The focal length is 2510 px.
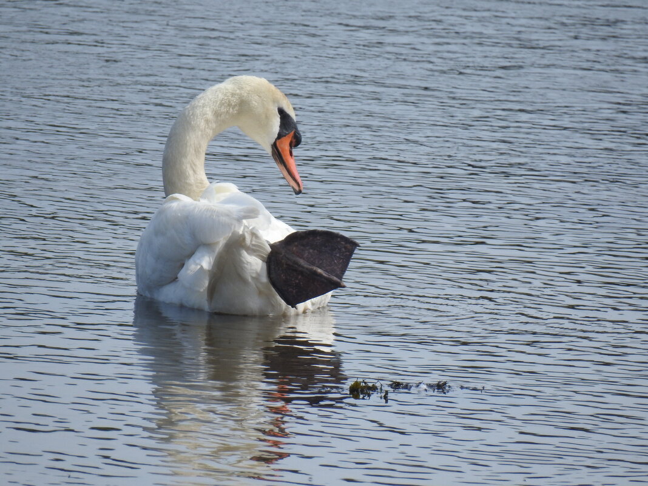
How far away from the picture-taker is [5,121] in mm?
27422

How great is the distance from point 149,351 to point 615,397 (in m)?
2.70

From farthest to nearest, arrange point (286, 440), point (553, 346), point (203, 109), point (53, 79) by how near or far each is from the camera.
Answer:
point (53, 79)
point (203, 109)
point (553, 346)
point (286, 440)

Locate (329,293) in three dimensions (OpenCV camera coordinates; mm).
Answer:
(35, 345, 17172)

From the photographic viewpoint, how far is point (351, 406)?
41.3ft

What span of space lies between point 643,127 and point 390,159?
5375mm

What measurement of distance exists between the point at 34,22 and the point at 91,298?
2611 centimetres

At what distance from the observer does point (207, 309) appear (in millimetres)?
16437

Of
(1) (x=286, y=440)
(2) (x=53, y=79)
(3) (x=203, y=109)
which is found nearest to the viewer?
(1) (x=286, y=440)

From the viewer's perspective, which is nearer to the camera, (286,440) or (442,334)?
(286,440)

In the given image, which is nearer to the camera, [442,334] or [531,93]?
[442,334]

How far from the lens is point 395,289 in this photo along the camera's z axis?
17.7m

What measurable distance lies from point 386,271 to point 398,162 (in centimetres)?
736

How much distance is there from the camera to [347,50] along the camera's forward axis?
1567 inches

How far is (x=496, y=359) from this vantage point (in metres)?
14.6

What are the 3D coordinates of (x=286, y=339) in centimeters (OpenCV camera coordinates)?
(-23, 59, 1534)

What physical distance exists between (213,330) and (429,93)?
18.4m

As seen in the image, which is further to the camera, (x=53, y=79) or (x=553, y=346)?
(x=53, y=79)

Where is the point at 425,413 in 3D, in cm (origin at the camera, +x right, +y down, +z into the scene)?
(50, 85, 1245)

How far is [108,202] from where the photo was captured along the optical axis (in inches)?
846

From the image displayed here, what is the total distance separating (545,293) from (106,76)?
16889mm

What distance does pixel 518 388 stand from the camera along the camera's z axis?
531 inches

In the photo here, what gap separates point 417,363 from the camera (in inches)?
562
